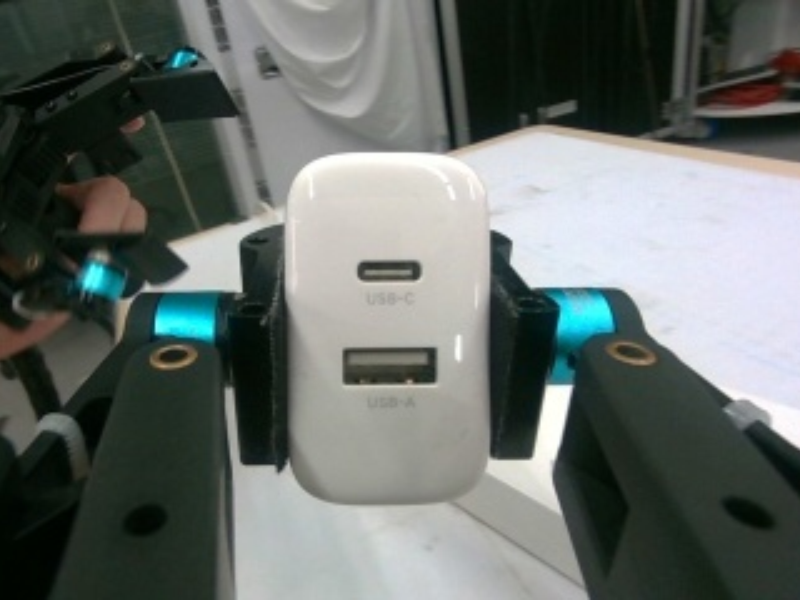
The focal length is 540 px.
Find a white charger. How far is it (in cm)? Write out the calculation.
Location: (388, 213)
Opposite edges: (288, 328), (486, 328)
Size in pixels = 486 - 288 = 198 px
True size ≈ 3.4 cm
Distance from the camera = focal length * true size / size in pixels = 540 * 3.4 / 198 = 9.3 cm
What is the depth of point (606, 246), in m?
0.37
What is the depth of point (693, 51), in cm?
225.5
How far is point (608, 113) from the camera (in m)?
1.35
